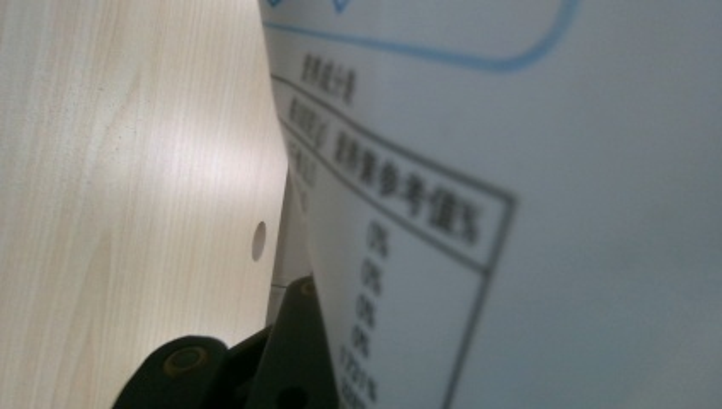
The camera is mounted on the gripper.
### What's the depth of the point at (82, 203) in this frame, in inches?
About 6.4 in.

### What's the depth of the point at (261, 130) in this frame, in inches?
About 14.9 in.

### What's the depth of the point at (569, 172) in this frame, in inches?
About 1.4 in.

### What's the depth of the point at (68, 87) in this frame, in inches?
About 6.0 in.

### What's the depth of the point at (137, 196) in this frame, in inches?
About 7.8 in.

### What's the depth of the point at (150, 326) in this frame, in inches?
About 8.8 in.

